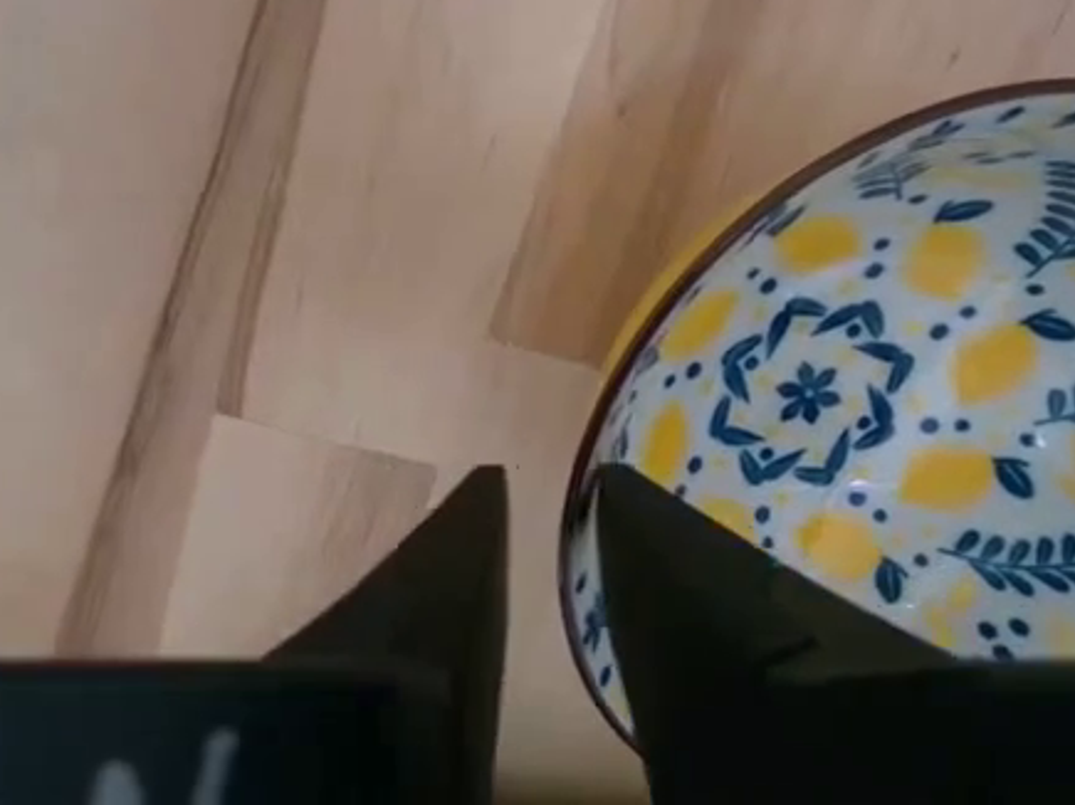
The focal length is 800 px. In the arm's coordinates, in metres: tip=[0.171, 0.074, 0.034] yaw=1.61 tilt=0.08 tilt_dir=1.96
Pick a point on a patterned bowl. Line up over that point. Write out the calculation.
Patterned bowl: at (935, 386)
Going straight down, the gripper lands at: (514, 381)
Offset right in the image ≈ 0.069 m
Offset up in the image ≈ 0.005 m
Image right, in the arm's axes = (cos(yaw), sin(yaw)) = (cos(1.61), sin(1.61)) = (-0.039, 0.999)
Image up, in the arm's axes = (-sin(yaw), cos(yaw)) = (-0.999, -0.039)
Move = offset right × image right + offset up × image up = 0.069 × (-0.039, 0.999) + 0.005 × (-0.999, -0.039) = (-0.008, 0.069) m
Goal = tip + move = (0.171, 0.074) + (-0.008, 0.069) = (0.163, 0.143) m
Length of the move = √((-0.008)² + 0.069²) = 0.069 m
Lined up before moving (within 0.02 m)? 0.069 ≥ 0.02, so no
